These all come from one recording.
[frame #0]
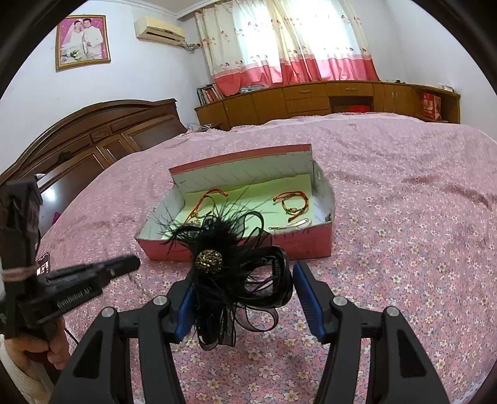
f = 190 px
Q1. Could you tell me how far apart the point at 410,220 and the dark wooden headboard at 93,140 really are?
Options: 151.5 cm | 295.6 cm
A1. 151.5 cm

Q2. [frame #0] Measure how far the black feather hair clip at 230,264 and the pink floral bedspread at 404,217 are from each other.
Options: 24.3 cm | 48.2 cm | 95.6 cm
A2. 24.3 cm

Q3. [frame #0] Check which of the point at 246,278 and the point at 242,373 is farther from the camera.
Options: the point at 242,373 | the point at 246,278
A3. the point at 242,373

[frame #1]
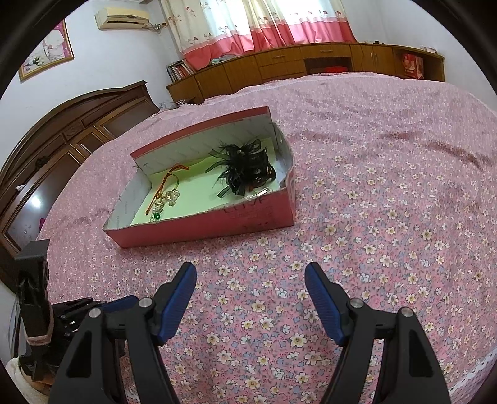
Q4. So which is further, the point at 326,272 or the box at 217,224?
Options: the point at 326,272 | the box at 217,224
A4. the box at 217,224

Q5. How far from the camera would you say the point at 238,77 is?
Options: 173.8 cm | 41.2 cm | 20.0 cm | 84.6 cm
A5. 173.8 cm

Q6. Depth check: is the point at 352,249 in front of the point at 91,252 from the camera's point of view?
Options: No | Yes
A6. Yes

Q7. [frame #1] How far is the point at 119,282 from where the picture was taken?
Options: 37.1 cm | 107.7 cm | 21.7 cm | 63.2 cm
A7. 21.7 cm

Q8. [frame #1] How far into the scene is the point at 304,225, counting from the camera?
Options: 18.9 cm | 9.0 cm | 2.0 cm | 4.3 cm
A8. 18.9 cm

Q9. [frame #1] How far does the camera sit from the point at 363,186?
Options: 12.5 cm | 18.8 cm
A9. 18.8 cm

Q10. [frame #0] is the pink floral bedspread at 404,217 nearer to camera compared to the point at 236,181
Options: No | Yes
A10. Yes

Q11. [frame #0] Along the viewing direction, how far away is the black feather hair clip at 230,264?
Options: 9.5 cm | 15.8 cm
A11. 9.5 cm

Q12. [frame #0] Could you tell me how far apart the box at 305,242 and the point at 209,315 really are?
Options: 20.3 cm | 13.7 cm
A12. 13.7 cm

